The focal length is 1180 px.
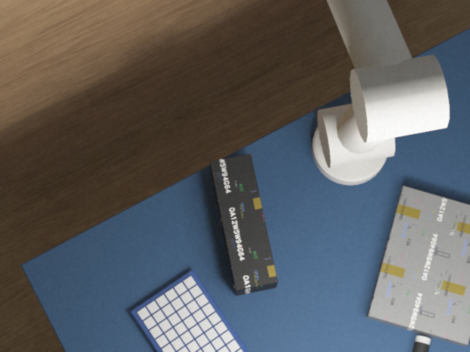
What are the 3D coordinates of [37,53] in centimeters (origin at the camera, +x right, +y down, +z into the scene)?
(-37.1, -22.9, 221.8)

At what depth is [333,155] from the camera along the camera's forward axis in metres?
1.966

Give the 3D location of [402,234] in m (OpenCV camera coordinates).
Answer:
(0.290, 0.101, 2.046)

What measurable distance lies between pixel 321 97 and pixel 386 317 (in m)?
1.088

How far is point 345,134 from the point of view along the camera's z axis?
1879mm

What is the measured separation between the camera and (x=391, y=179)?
6.896ft

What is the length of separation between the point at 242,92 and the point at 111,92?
0.478 meters

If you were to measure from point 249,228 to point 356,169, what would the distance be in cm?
22.4

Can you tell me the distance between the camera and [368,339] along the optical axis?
2.035m

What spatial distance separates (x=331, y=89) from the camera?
3.013 metres

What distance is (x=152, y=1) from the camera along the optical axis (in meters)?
2.272

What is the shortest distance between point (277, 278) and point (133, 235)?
0.895 feet

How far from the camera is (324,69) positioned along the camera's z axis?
3.025 meters

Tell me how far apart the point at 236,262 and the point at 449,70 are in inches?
21.22

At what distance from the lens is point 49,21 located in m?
2.114

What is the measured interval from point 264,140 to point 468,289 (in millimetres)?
443

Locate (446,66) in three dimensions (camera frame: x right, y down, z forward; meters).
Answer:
(0.384, -0.200, 2.152)

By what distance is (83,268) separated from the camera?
2.059 m
